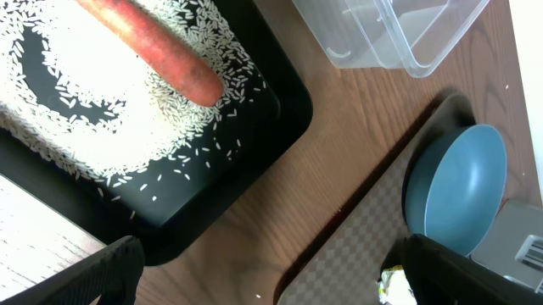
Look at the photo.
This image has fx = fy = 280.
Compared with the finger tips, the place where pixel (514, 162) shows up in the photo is higher.
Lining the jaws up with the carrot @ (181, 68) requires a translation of 6.3 cm left and 4.1 cm up.
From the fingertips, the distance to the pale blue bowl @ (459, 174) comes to 44.2 cm.
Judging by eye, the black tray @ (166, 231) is 22.5 cm from the camera.
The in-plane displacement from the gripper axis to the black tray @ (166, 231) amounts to 8.7 cm left and 8.5 cm down.
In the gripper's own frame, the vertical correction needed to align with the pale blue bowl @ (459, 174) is 14.7 cm down.
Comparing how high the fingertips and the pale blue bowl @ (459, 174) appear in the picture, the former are lower.
